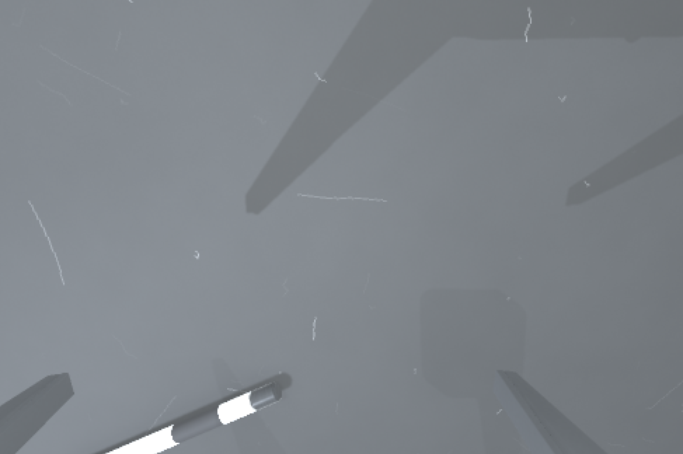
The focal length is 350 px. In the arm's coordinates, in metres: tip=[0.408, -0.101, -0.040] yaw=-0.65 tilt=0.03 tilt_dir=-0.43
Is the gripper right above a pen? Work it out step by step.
Pen: at (170, 436)
Going straight down, the gripper lands at: (298, 287)
Gap right in the picture ≈ -0.058 m
Gap up in the picture ≈ -0.067 m
Picture right, in the arm's axes = (cos(yaw), sin(yaw)) = (cos(-0.65), sin(-0.65)) = (0.796, -0.605)
Picture up, in the arm's axes = (-sin(yaw), cos(yaw)) = (0.605, 0.796)
Move = gap right * picture right + gap up * picture up = -0.058 * (0.796, -0.605) + (-0.067) * (0.605, 0.796) = (-0.087, -0.018) m
Goal = tip + move = (0.408, -0.101) + (-0.087, -0.018) = (0.321, -0.119) m
Length of the move = sqrt((-0.087)^2 + (-0.018)^2) = 0.089 m
Lined up (within 0.02 m)? 0.089 >= 0.02, so no
